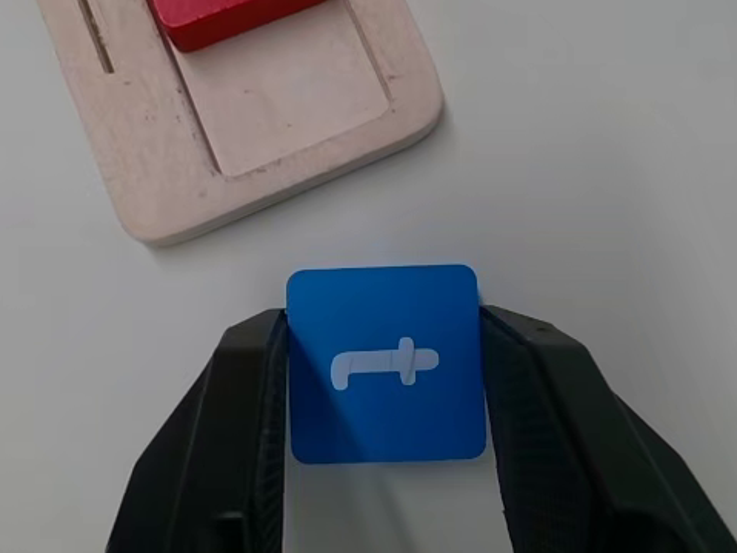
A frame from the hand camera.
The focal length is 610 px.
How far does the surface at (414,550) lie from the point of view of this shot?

11.1 cm

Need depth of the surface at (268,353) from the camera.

7.9 cm

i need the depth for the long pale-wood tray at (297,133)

11.4 cm

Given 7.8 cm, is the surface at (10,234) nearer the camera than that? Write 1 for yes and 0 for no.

0

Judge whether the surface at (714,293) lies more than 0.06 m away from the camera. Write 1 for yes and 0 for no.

1

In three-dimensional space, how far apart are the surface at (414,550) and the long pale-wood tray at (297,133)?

8.0 cm

